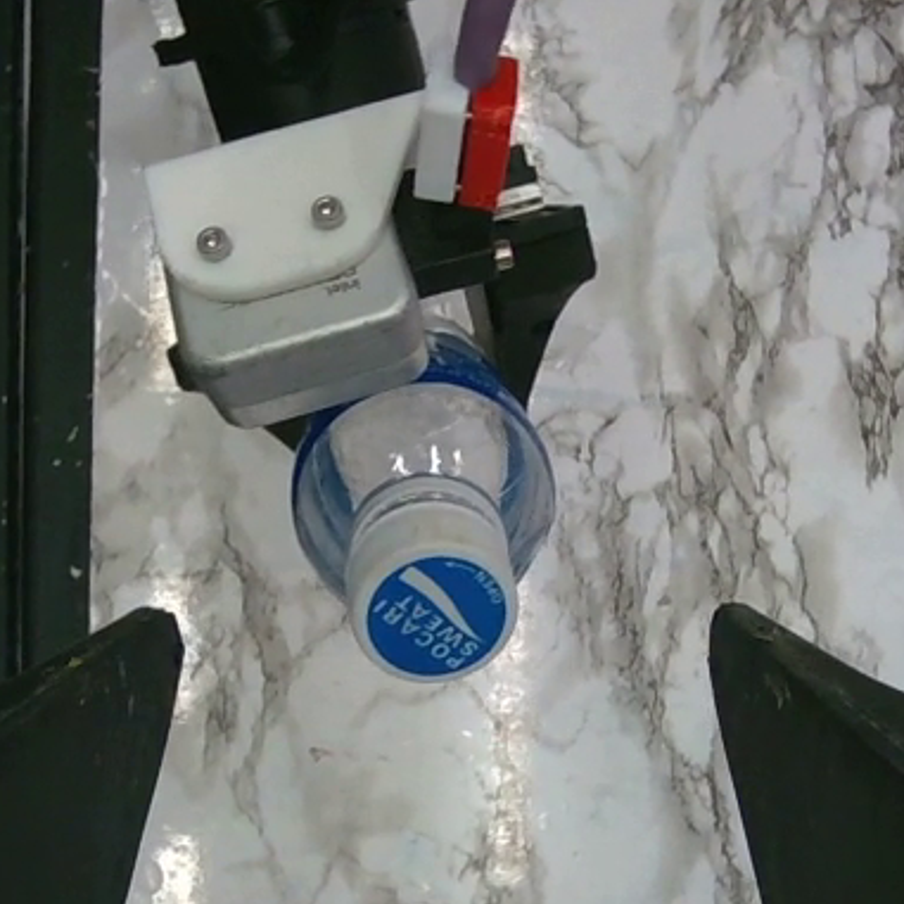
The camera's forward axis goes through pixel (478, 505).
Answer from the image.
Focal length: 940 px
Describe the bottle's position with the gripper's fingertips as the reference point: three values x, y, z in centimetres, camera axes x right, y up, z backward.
(-0.5, 2.5, -2.9)
